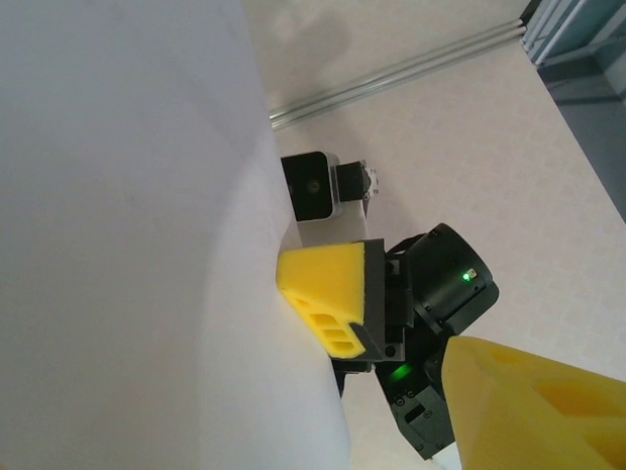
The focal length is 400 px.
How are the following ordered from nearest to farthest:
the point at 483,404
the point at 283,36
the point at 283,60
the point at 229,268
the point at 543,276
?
the point at 483,404
the point at 229,268
the point at 283,36
the point at 283,60
the point at 543,276

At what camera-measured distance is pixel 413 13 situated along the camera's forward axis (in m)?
0.715

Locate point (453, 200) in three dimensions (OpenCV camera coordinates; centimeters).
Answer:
(29.7, -7.2, 83.4)

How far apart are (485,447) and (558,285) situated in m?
0.854

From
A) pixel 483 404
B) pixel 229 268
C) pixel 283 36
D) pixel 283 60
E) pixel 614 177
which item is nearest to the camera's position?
pixel 483 404

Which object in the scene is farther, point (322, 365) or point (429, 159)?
point (429, 159)

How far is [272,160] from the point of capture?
161 millimetres

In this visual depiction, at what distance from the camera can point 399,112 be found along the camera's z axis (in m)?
0.875

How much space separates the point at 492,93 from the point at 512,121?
0.255 feet

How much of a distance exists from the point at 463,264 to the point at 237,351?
20.1 cm

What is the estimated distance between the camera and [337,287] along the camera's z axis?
0.508ft

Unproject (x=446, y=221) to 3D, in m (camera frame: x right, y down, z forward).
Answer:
(0.279, -0.027, 0.826)

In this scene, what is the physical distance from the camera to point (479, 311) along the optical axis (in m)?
0.293

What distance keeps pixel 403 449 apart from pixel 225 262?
0.733 meters

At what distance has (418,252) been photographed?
28.3cm

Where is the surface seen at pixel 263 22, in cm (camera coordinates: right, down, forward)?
(-7.9, -33.4, 61.5)

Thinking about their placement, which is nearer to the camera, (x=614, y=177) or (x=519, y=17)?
(x=519, y=17)

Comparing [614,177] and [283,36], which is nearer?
[283,36]

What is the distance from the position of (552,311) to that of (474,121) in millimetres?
426

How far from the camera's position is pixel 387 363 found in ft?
1.011

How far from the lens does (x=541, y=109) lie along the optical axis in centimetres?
85.5

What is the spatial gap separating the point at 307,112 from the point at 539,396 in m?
0.858

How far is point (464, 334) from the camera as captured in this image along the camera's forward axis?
0.788m
